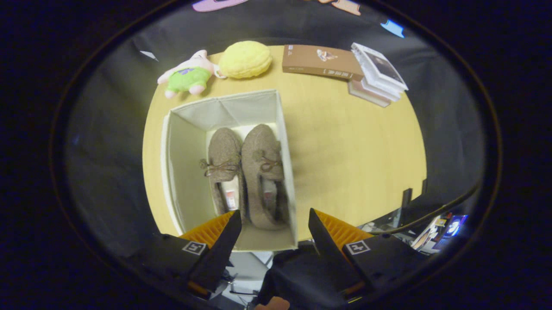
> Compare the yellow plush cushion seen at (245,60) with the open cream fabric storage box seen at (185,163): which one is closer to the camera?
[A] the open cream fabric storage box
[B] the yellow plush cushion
[A] the open cream fabric storage box
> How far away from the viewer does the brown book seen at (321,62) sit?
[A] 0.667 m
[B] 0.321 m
[B] 0.321 m
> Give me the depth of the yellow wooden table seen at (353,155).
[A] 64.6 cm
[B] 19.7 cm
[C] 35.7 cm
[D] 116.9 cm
[C] 35.7 cm
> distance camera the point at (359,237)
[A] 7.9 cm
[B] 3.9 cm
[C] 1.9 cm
[A] 7.9 cm
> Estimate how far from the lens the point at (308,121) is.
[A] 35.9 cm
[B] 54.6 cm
[A] 35.9 cm
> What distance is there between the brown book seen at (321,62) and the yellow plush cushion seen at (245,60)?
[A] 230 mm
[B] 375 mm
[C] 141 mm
[A] 230 mm
